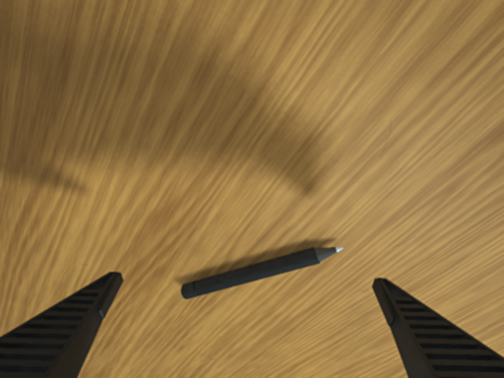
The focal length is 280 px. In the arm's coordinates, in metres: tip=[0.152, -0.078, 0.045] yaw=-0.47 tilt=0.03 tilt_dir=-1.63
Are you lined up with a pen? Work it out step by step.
Pen: pixel (257, 271)
Going straight down, the gripper lands at: (248, 220)
Error right in the picture: about 0.005 m
Error up in the picture: about -0.030 m
Picture right, in the arm's axes = (cos(yaw), sin(yaw)) = (cos(-0.47), sin(-0.47)) = (0.892, -0.453)
Picture up, in the arm's axes = (-sin(yaw), cos(yaw)) = (0.453, 0.892)
Move = error right * picture right + error up * picture up = 0.005 * (0.892, -0.453) + (-0.030) * (0.453, 0.892) = (-0.009, -0.029) m
Target = tip + move = (0.152, -0.078) + (-0.009, -0.029) = (0.143, -0.107) m
Length of the move = sqrt((-0.009)^2 + (-0.029)^2) = 0.030 m
Lined up (within 0.02 m)? 0.030 >= 0.02, so no
